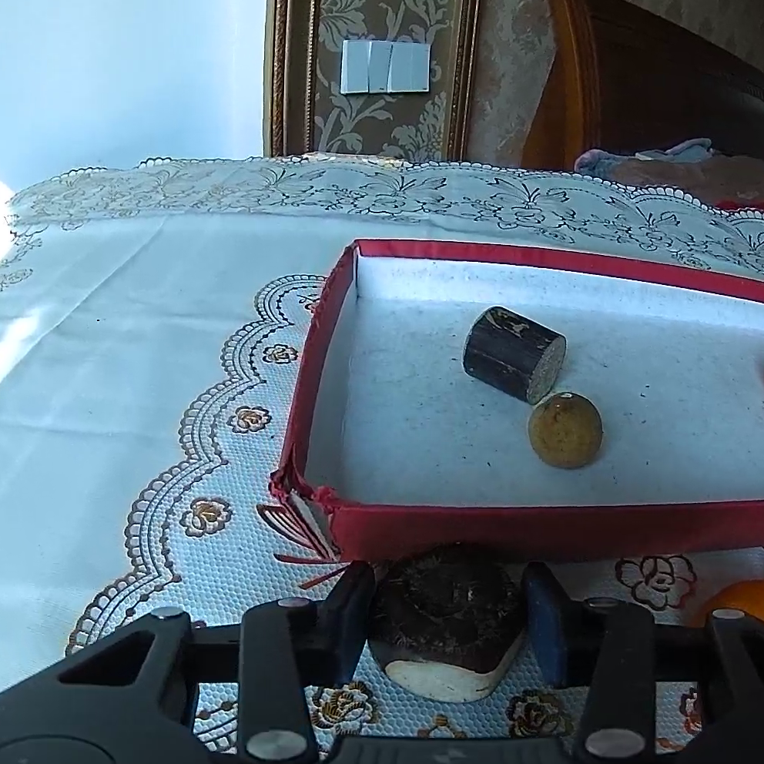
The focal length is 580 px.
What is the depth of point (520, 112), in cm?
110.7
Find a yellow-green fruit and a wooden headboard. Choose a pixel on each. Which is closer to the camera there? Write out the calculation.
Yellow-green fruit: at (567, 427), depth ≈ 20.6 cm
Wooden headboard: at (631, 82), depth ≈ 112.9 cm
Depths: 20.6 < 112.9
Closer: yellow-green fruit
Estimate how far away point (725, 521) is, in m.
0.174
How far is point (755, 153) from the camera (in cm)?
186.2
